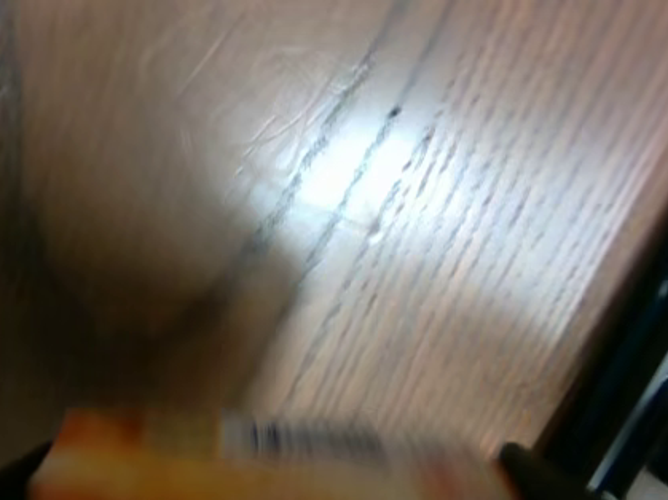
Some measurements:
Which way is the orange-red snack wrapper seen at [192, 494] from the gripper, left or right? left
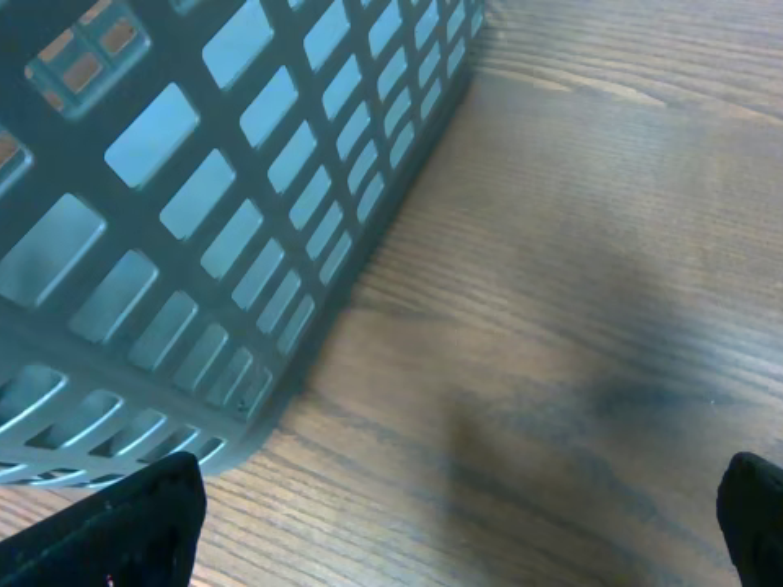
Which way is the grey basket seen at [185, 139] from the gripper, left or right? left
